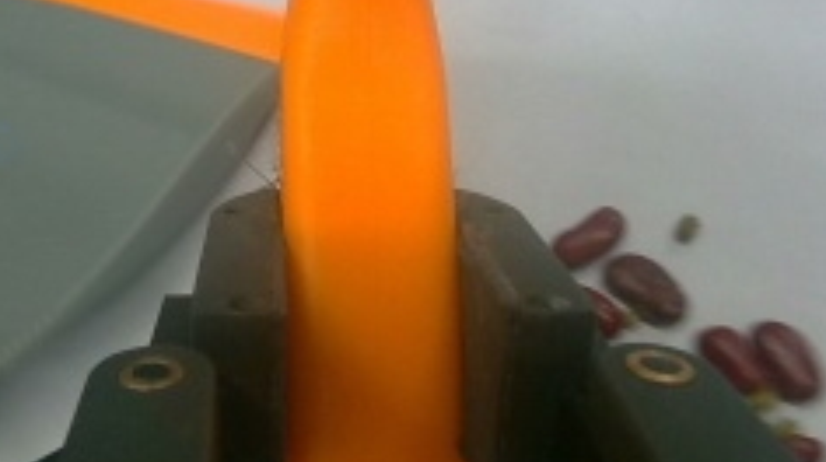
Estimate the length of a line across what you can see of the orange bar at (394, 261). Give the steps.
Actual span ≈ 1.8 cm
Opposite edges: (289, 263), (457, 261)
Span in the image = √((457 − 289)² + (263 − 261)²) = 168 px
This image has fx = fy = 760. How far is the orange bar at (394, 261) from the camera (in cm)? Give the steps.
Depth = focal length × actual span / span in the image = 760 × 1.8 / 168 = 8.1 cm
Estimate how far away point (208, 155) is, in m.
0.193
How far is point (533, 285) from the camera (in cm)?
7.4
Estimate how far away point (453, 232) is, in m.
0.083
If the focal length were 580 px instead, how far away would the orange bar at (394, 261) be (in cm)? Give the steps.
Depth = focal length × actual span / span in the image = 580 × 1.8 / 168 = 6.2 cm
